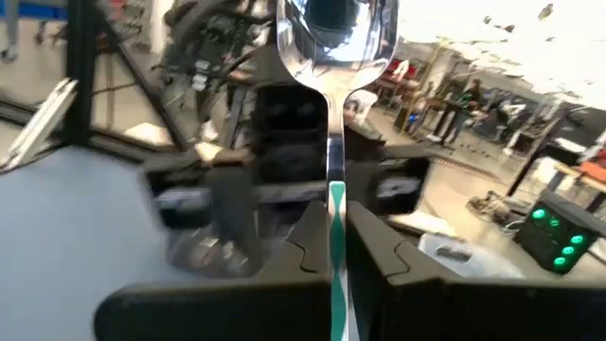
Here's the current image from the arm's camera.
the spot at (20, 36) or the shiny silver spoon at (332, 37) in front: the shiny silver spoon at (332, 37)
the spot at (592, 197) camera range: 3.06 meters
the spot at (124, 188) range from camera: 0.45 meters
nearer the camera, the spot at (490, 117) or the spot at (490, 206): the spot at (490, 206)
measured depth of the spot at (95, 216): 0.38 meters
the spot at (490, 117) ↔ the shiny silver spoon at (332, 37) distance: 5.29 meters
